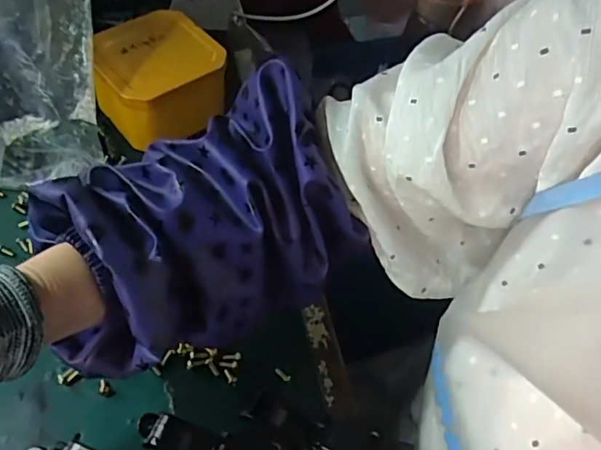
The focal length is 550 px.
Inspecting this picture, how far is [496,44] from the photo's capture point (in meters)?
0.242

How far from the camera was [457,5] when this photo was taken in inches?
34.07

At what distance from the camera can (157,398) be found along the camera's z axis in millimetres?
351

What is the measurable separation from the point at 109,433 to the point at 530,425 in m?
0.237

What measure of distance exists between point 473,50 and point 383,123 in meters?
0.049

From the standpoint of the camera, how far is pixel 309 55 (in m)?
0.859

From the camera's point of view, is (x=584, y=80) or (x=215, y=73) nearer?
(x=584, y=80)

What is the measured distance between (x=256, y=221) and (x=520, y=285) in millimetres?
121

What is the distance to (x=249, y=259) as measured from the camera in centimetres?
27.1

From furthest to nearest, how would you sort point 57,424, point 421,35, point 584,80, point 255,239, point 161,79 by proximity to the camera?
point 421,35 > point 161,79 > point 57,424 > point 255,239 > point 584,80

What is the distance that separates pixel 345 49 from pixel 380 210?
0.707 meters

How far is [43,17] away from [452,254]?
1.147 ft

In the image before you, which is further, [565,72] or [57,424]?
[57,424]

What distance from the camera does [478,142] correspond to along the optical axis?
0.242 meters

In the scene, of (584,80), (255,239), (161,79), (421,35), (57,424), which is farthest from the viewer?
(421,35)

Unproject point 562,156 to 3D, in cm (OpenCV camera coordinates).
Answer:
(9.9, -2.7, 22.3)

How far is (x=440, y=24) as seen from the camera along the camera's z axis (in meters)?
0.892

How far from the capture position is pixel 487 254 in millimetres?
333

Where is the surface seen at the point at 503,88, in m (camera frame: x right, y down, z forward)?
(0.082, -0.056, 0.233)

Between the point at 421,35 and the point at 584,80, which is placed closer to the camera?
the point at 584,80

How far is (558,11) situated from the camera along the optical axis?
0.213m

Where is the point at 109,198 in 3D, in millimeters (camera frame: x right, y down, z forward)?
(-90, -13, 250)

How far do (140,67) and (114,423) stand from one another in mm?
270
